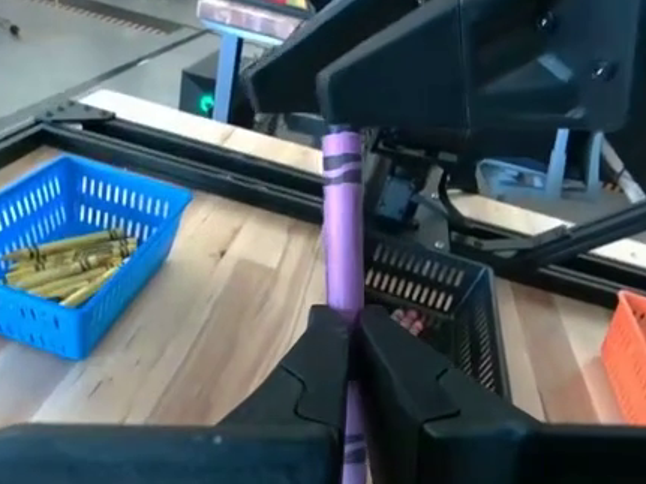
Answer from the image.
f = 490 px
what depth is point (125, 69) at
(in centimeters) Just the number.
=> 323
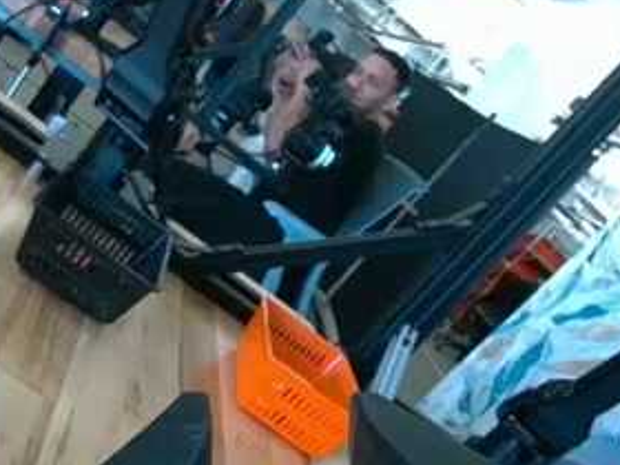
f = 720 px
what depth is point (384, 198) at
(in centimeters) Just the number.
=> 223
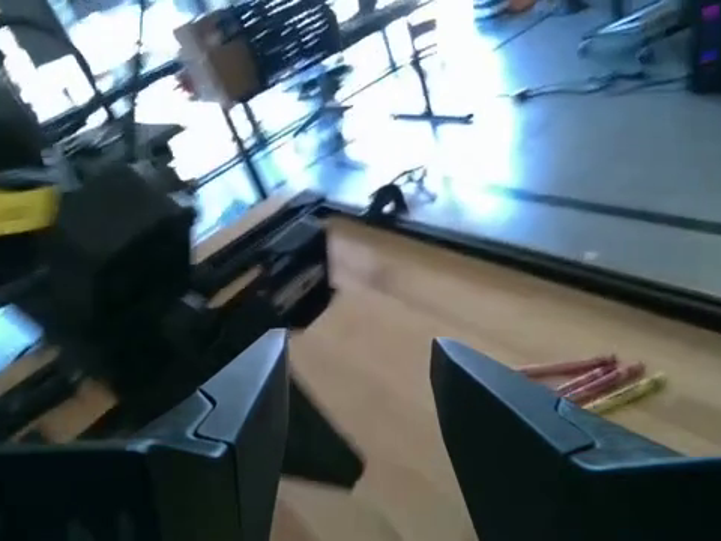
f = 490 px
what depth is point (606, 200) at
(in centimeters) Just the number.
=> 208
